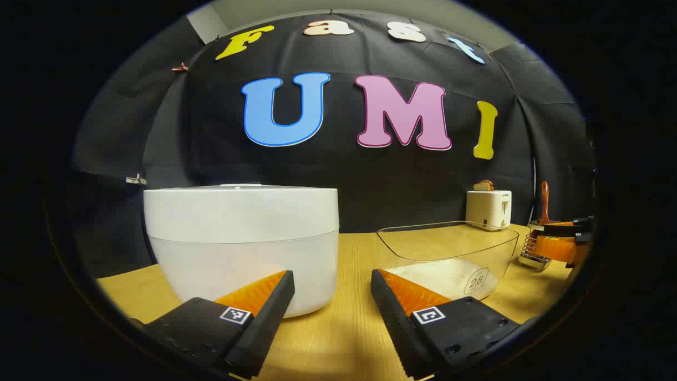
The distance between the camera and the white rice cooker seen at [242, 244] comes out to 5.1 in.
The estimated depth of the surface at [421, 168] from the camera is 22.5 in.
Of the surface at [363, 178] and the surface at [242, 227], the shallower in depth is the surface at [242, 227].
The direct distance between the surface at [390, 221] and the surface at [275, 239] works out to 21.0 in.
